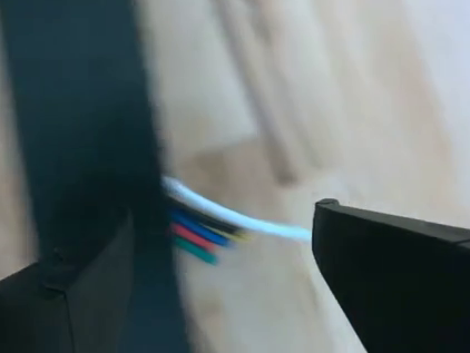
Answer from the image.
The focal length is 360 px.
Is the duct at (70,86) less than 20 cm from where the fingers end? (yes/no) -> Yes
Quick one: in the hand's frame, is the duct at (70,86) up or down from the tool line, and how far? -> 2.7 cm up
